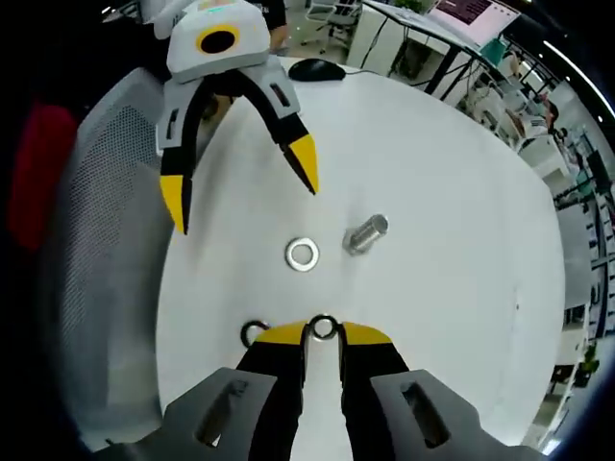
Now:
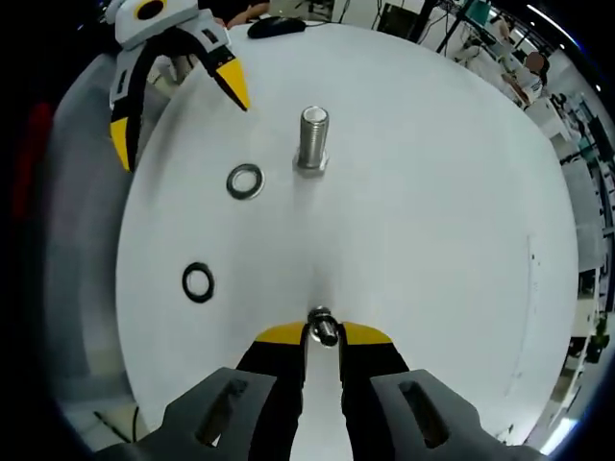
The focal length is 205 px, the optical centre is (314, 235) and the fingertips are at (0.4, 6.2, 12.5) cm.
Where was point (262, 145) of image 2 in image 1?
[315, 220]
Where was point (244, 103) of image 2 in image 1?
[314, 186]
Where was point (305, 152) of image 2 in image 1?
[359, 239]
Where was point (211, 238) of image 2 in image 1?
[270, 301]
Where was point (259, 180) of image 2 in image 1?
[314, 255]
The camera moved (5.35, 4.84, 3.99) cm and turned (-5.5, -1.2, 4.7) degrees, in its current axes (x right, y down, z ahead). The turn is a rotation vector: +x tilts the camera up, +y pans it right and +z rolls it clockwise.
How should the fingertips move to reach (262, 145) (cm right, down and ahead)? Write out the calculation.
In image 1: (315, 220)
Lens distortion: too large to triangulate
Estimated depth ≈ 18.1 cm
Right of the camera ≈ -5.0 cm
Down from the camera ≈ -8.7 cm
Offset = (right, down, depth) - fingertips = (-5.0, -8.7, 18.1) - (0.4, 6.2, 12.5) = (-5.4, -14.9, 5.6) cm
Between the fingers? no
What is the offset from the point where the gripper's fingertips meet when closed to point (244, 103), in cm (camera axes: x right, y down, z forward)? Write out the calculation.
In image 1: (314, 186)
Lens distortion: too large to triangulate
Estimated depth ≈ 13.2 cm
Right of the camera ≈ -5.6 cm
Down from the camera ≈ -10.6 cm
Offset = (right, down, depth) - fingertips = (-5.6, -10.6, 13.2) - (0.4, 6.2, 12.5) = (-6.0, -16.8, 0.7) cm
Between the fingers? no
